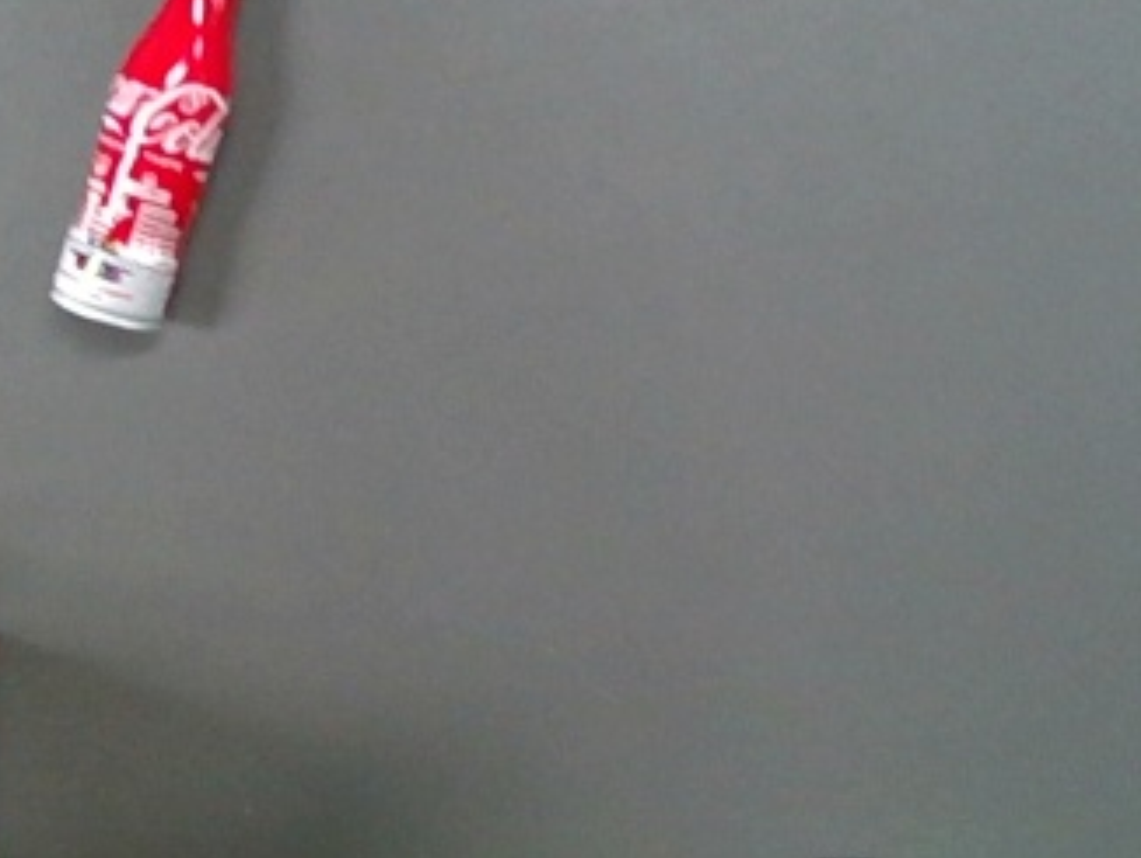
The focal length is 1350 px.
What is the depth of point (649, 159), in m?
0.645
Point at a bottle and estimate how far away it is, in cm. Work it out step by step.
Location: (169, 92)
Opposite edges: (106, 104), (220, 139)
Apparent size = √((220 − 106)² + (139 − 104)²) = 119 px
Actual size ≈ 5.2 cm
Depth = focal length × actual size / apparent size = 1350 × 5.2 / 119 = 59.0 cm
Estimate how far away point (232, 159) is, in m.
0.650
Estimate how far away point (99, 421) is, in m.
0.672
